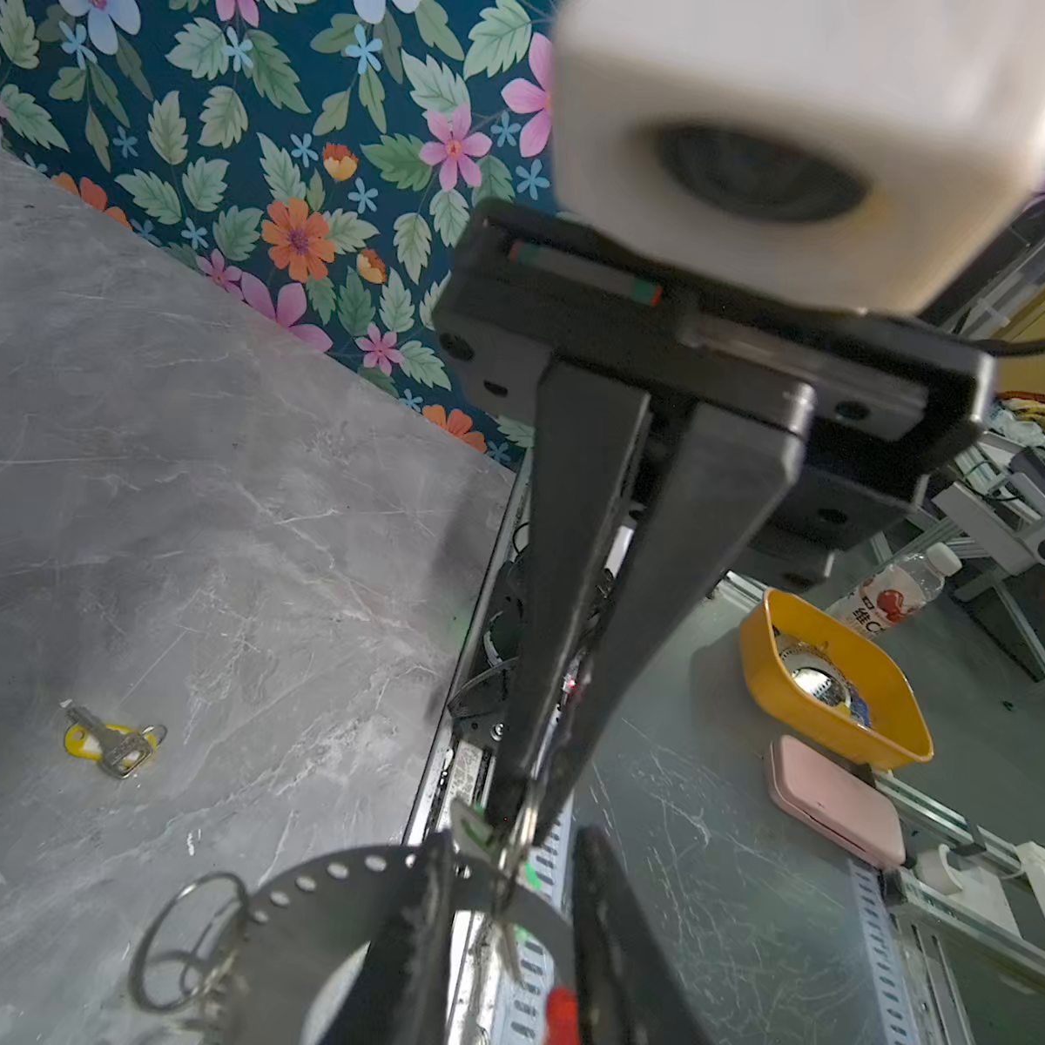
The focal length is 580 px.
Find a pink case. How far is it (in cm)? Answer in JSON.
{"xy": [816, 789], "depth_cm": 61.1}
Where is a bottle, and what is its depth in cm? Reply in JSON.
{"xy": [909, 582], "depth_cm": 78.7}
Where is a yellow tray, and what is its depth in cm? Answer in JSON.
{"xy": [892, 745], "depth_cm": 66.1}
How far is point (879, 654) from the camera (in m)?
0.779
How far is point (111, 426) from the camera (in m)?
0.491
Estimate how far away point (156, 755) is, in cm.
36.8
